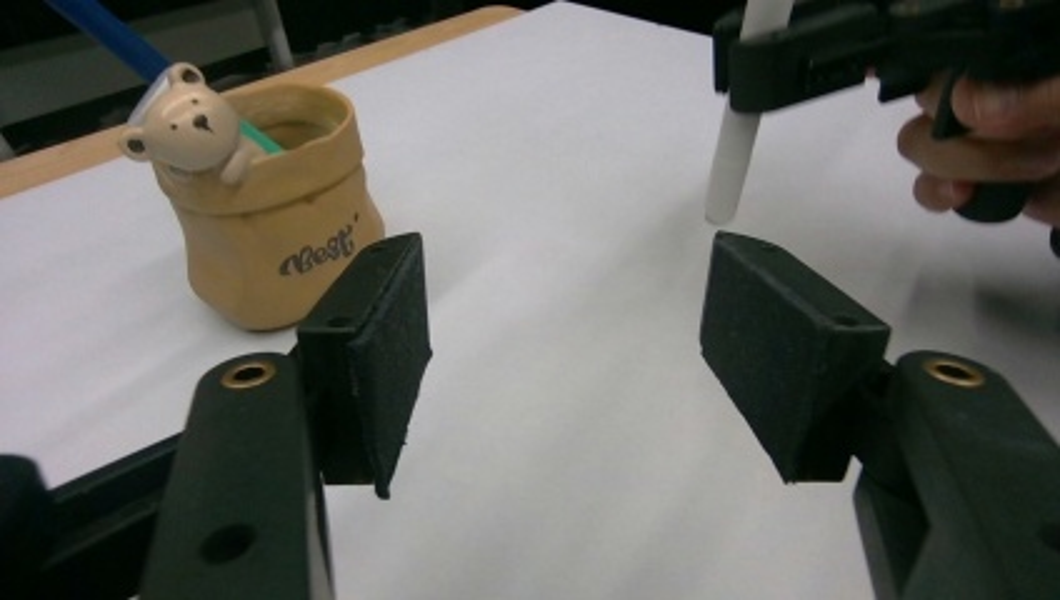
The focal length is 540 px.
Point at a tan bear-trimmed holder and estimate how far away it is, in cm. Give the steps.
Pixel: (278, 231)
Endpoints: (184, 233), (363, 176)
Apparent size = √((363 − 184)² + (233 − 176)²) = 188 px
True size ≈ 7.1 cm
Depth = focal length × true size ÷ apparent size = 540 × 7.1 ÷ 188 = 20.4 cm
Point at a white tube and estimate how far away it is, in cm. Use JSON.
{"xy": [733, 153], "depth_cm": 18.3}
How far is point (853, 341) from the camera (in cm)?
6.8
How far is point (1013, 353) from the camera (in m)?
0.227
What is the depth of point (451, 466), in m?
0.190
